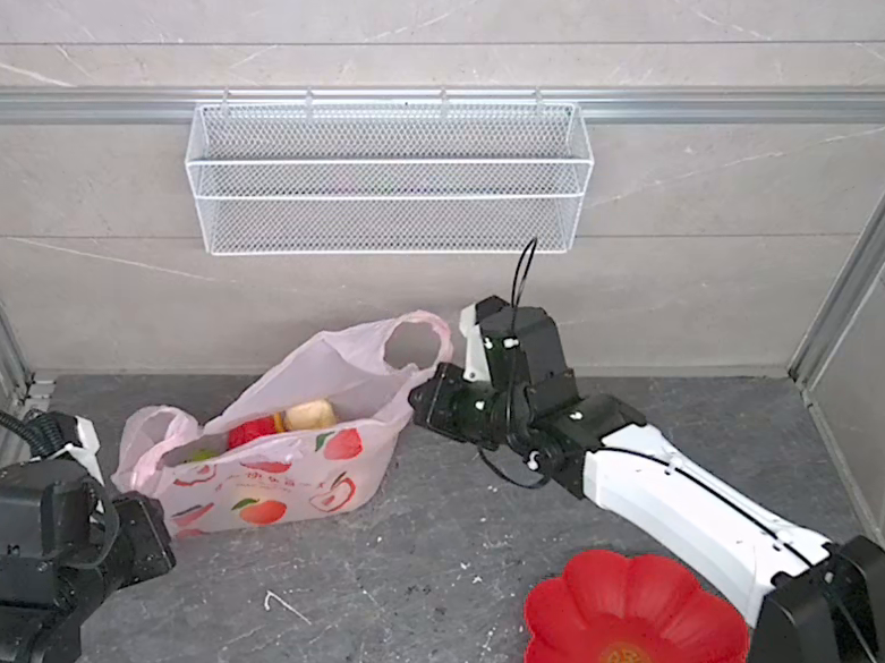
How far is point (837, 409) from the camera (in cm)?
122.7
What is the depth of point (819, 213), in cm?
106.0
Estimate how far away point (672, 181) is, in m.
1.031
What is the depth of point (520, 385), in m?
0.699
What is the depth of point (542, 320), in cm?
69.3
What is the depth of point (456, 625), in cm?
97.2
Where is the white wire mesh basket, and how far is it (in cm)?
(435, 189), 95.8 cm
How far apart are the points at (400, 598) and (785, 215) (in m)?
0.697
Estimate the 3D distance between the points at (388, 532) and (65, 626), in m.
0.590
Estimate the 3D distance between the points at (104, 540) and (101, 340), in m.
0.682
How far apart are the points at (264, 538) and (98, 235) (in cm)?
45.6
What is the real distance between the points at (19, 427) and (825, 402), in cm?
115.4
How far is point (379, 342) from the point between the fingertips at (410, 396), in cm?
8.1
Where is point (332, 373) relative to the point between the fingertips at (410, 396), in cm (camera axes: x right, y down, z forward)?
-8.9, -3.1, 6.9
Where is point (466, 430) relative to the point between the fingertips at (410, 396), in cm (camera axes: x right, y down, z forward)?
4.9, 3.9, -10.5
